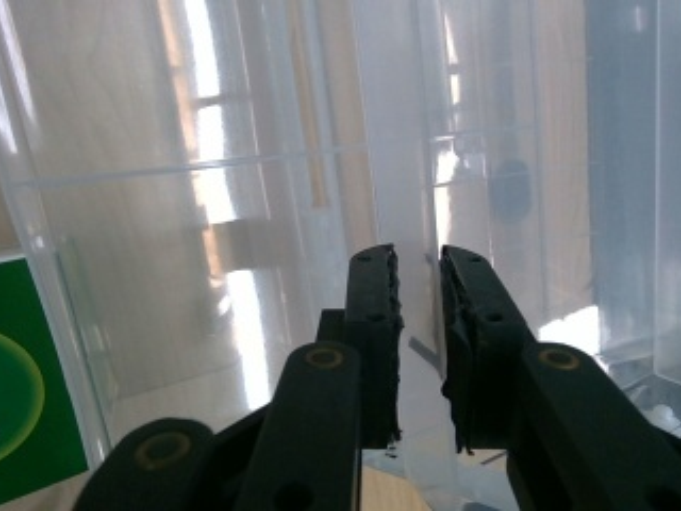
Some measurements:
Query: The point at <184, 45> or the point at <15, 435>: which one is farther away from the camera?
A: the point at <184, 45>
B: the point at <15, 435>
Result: A
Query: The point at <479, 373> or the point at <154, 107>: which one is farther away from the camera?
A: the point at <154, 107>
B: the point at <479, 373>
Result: A
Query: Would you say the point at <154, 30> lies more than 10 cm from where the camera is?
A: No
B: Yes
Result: B
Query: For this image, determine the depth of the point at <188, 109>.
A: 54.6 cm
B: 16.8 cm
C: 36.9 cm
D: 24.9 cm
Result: D
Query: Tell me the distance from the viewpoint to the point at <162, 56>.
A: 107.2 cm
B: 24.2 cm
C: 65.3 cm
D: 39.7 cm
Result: B
